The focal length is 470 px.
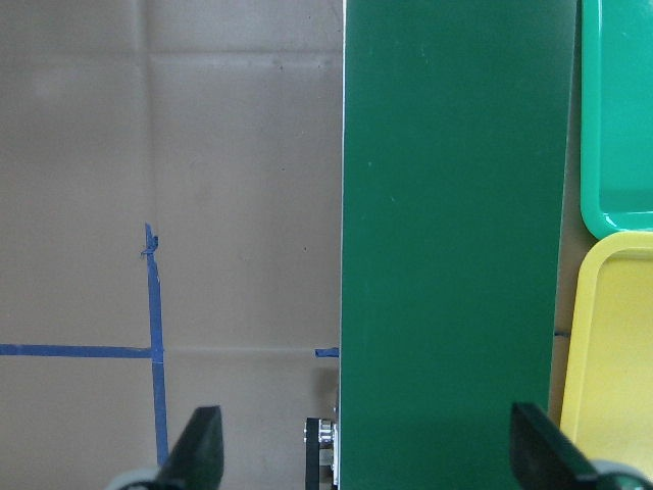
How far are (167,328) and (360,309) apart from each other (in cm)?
18.3

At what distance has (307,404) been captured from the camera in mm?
414

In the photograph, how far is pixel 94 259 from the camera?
1.316ft

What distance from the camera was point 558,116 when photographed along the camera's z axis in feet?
1.012

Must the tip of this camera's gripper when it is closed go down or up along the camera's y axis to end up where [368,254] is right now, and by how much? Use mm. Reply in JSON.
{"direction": "up", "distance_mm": 51}

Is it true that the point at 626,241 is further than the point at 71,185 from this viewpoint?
No

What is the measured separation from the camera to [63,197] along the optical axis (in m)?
0.394

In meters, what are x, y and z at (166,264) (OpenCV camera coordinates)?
(-0.141, 0.020, 0.401)

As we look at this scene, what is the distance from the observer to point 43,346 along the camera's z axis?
411mm

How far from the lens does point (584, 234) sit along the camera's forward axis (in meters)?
0.388

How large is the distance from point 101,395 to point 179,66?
291 mm

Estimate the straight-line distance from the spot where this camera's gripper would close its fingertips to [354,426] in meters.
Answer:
0.192

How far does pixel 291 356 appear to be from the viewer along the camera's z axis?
0.409 metres

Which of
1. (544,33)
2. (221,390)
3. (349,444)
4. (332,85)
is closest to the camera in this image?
(544,33)

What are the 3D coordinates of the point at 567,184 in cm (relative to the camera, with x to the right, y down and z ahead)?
(19.0, -4.7, 38.1)

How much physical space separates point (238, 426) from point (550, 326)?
0.273 metres

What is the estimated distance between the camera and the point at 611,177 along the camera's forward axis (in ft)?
1.249

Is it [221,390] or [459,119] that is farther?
[221,390]

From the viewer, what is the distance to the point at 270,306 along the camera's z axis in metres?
0.404

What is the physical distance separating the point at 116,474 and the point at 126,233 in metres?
0.222

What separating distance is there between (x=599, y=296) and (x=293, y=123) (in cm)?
29.3

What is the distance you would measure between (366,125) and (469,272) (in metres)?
0.122

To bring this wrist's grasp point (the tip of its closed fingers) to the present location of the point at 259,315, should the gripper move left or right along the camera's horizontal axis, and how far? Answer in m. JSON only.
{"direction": "left", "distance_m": 0.073}

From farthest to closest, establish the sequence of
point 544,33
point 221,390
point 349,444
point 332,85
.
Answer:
point 221,390, point 332,85, point 349,444, point 544,33

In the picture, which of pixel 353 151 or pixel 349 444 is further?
pixel 349 444

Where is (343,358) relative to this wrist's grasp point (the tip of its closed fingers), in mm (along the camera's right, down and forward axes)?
(-3, 22, 171)

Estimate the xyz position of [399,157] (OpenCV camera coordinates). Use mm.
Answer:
(44, -56, 313)
